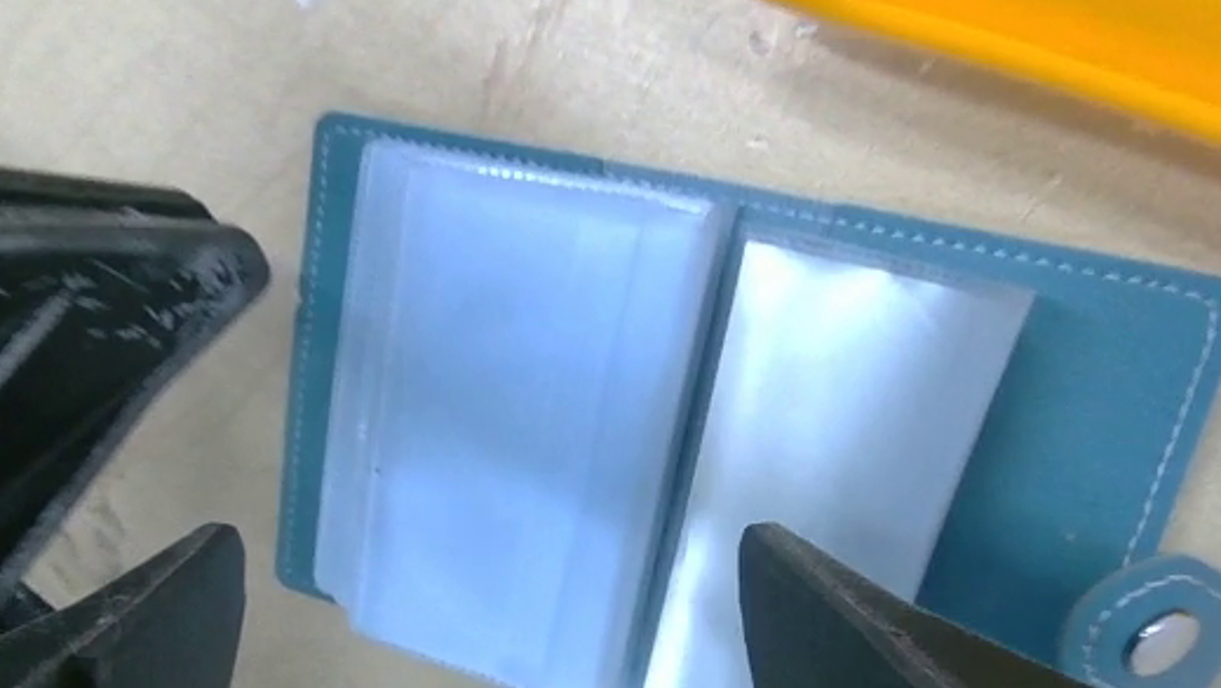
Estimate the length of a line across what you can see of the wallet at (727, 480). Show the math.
Actual size ~ 17.4 cm
Endpoints: (290, 398), (1218, 572)
Size in pixels = sqrt((1218 - 290)**2 + (572 - 398)**2) = 944 px
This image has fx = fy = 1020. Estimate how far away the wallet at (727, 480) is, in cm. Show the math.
Depth = focal length * actual size / size in pixels = 1020 * 17.4 / 944 = 18.8 cm
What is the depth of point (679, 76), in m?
0.175
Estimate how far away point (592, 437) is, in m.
0.185
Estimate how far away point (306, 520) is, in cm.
23.0
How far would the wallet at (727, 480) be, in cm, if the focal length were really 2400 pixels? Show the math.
Depth = focal length * actual size / size in pixels = 2400 * 17.4 / 944 = 44.2 cm
